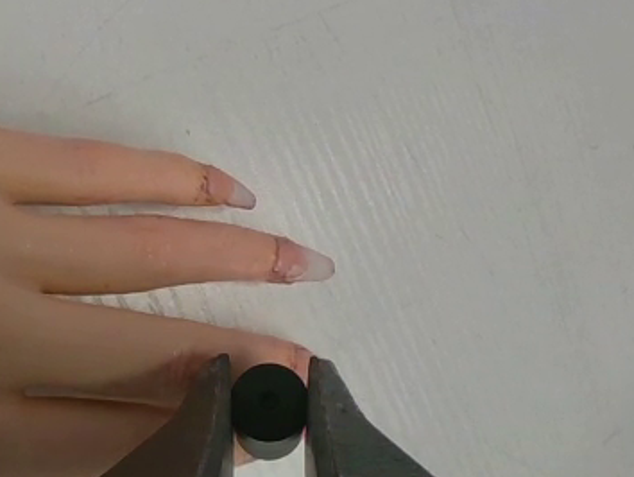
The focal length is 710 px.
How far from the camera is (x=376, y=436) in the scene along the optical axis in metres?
0.10

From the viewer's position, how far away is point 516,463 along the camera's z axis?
0.23m

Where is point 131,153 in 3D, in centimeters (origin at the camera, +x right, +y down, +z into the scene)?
(-3.9, -1.8, 14.7)

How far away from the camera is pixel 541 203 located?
0.24 meters

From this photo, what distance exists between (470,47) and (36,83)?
13.5 centimetres

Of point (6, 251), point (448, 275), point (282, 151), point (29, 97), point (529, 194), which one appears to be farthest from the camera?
point (529, 194)

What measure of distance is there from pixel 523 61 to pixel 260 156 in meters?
0.11

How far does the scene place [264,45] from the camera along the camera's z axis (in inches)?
7.43

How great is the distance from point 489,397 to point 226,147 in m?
0.12

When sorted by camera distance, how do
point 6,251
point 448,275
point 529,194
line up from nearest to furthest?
point 6,251
point 448,275
point 529,194

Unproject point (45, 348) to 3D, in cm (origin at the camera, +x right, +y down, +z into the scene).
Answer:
(-5.0, 2.0, 12.5)

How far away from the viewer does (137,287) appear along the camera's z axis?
0.484ft

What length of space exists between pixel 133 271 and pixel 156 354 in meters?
0.02

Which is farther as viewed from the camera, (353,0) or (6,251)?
(353,0)

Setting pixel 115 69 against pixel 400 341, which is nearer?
pixel 115 69

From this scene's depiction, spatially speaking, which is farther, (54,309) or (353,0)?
(353,0)

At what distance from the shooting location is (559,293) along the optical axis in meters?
0.25

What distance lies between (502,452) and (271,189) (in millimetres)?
118

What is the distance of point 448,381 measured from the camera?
21.7cm

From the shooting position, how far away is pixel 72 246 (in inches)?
5.20

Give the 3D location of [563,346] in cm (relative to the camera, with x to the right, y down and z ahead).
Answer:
(8.6, 3.8, 24.7)

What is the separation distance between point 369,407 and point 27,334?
10.8 cm

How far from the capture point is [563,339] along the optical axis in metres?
0.25
